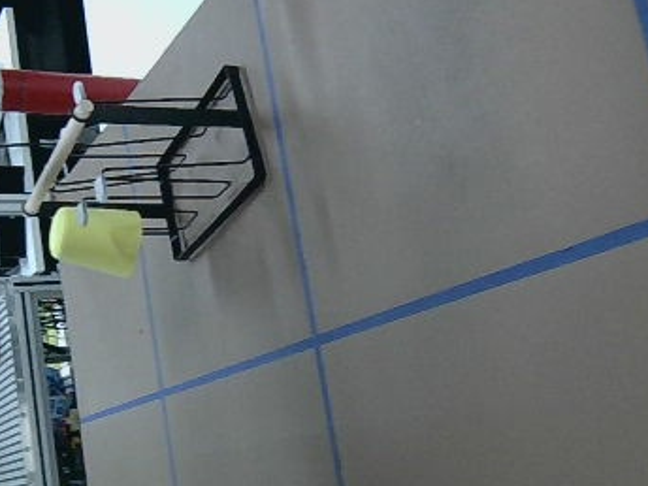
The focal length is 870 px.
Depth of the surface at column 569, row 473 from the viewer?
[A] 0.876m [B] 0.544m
B
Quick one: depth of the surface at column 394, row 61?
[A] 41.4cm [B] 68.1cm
B
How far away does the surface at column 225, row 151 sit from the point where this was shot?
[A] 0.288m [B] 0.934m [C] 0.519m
B
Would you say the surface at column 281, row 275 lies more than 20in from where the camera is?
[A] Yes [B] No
A
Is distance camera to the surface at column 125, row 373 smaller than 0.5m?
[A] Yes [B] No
B
